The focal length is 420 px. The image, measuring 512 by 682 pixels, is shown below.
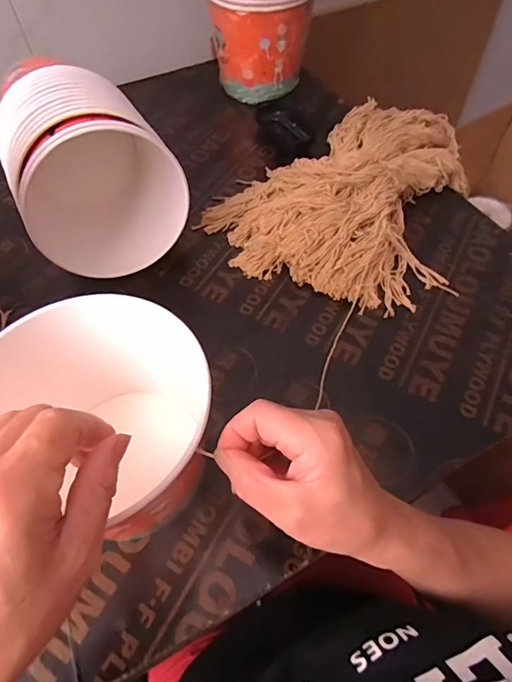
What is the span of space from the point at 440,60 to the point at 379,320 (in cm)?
133.1

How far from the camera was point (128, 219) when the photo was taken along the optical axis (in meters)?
0.45

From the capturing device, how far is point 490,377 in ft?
1.38

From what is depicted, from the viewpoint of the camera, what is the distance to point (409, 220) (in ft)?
1.80

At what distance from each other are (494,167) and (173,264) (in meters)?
1.02

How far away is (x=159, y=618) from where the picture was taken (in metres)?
0.32

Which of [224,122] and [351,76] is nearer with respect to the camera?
[224,122]

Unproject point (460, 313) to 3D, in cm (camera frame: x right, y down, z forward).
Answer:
(22.6, -3.0, 46.8)

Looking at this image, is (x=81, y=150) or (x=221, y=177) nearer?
(x=81, y=150)

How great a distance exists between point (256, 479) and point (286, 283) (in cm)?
28.8

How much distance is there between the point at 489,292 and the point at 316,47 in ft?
5.13

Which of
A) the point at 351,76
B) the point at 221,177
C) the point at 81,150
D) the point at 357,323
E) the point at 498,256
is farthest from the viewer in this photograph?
the point at 351,76

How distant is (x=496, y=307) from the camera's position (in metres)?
0.47

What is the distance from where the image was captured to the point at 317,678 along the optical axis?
24.6 centimetres

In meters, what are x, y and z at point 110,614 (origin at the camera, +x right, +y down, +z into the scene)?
(-0.111, 0.207, 0.321)

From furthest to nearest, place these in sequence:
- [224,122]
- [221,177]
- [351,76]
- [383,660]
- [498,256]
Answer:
[351,76] > [224,122] > [221,177] > [498,256] > [383,660]

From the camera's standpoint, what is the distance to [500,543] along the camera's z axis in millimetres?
312

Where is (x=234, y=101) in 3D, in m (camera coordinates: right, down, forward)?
(-0.036, -0.401, 0.707)

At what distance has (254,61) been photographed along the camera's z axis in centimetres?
65.7

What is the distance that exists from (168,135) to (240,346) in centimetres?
39.2

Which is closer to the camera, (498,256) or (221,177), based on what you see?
(498,256)

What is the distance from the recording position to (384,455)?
0.38 meters

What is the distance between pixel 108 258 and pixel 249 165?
275 mm
